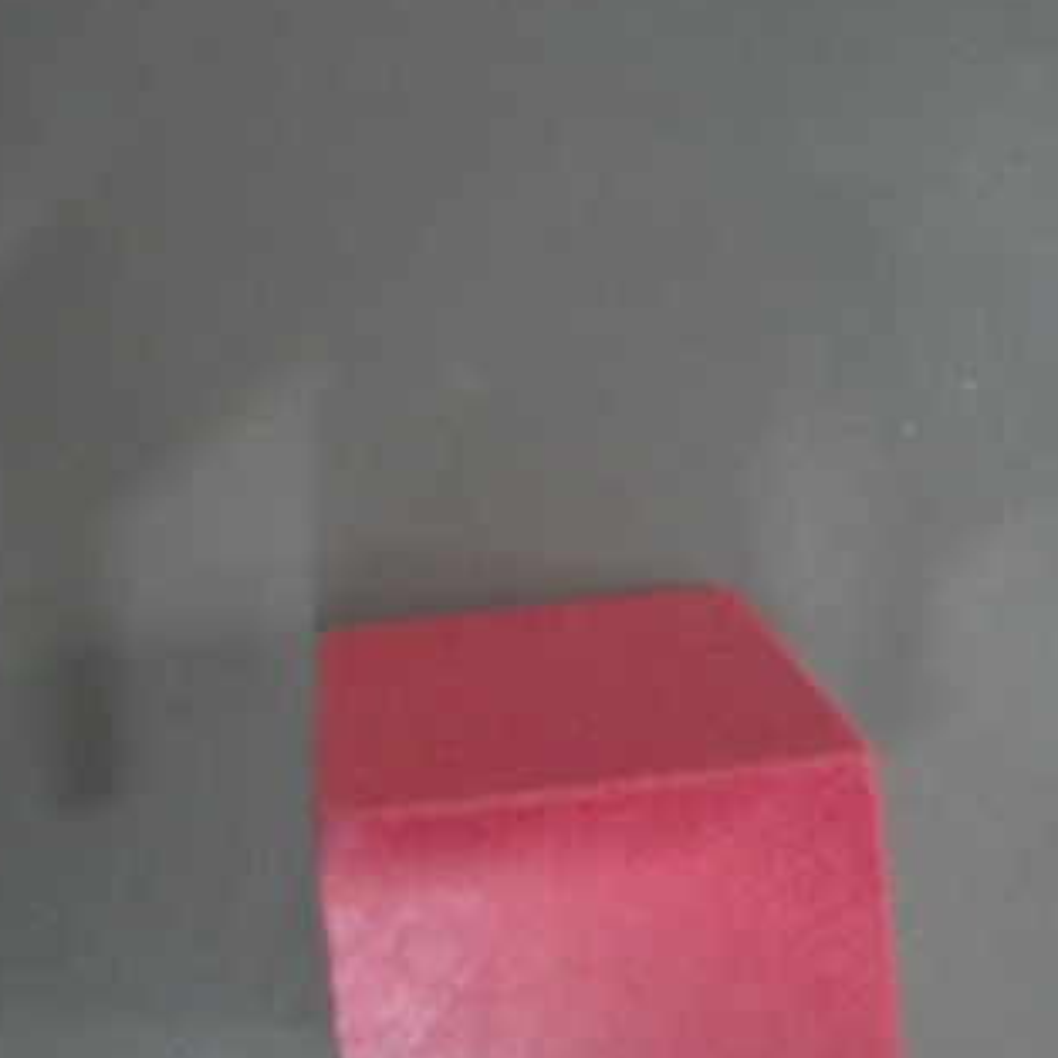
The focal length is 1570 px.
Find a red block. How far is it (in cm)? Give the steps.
Location: (606, 880)
Edge pixels: (323, 883), (879, 847)
Apparent size = sqrt((879 - 323)**2 + (883 - 847)**2) = 557 px
Real size ~ 4.9 cm
Depth = focal length * real size / apparent size = 1570 * 4.9 / 557 = 13.8 cm
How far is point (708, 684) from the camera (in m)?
0.155
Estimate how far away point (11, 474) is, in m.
0.179
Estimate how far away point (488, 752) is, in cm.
14.3
